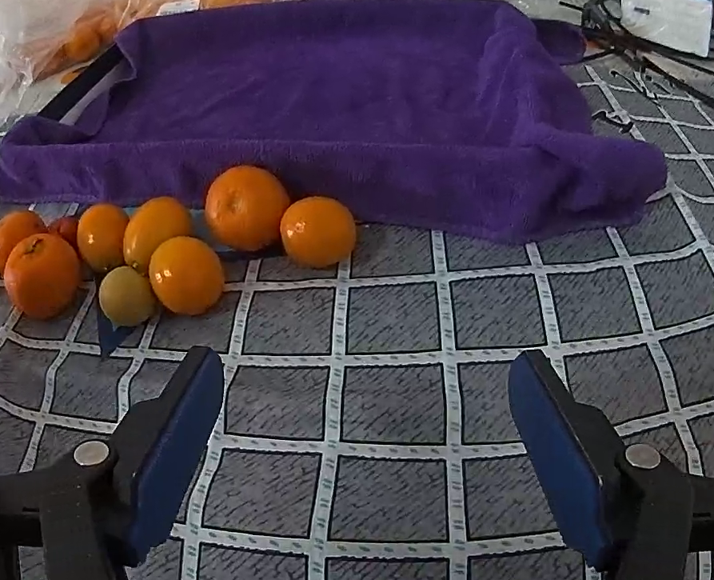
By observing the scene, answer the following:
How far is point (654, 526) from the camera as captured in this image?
0.189ft

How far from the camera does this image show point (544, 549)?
13.3 centimetres

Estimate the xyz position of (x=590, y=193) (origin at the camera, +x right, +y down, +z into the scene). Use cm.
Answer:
(10.4, -4.1, 19.9)

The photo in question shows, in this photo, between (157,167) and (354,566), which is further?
(157,167)

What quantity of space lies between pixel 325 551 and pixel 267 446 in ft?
0.147

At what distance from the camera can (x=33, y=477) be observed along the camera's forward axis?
0.227 ft

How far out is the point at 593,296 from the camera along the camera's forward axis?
0.191m

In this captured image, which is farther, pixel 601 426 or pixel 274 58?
pixel 274 58

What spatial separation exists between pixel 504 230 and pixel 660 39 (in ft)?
1.017

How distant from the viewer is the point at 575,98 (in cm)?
26.1

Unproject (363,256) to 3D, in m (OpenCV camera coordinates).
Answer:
(0.003, -0.015, 0.222)

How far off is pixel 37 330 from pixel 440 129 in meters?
0.245

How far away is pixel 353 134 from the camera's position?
273mm

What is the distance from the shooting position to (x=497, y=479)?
152 mm

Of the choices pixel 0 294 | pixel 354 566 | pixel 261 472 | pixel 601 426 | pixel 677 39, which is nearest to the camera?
pixel 601 426

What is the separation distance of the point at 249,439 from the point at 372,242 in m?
0.105

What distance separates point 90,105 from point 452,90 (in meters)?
0.272

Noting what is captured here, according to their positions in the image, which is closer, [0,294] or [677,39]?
[0,294]

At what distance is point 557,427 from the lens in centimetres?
8.5

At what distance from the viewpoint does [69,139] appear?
292mm

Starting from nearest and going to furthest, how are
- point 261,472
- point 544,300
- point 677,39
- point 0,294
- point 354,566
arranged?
point 354,566 → point 261,472 → point 544,300 → point 0,294 → point 677,39

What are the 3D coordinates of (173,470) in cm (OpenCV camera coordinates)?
(-3.3, 3.4, 8.2)

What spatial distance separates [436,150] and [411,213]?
3.2 centimetres
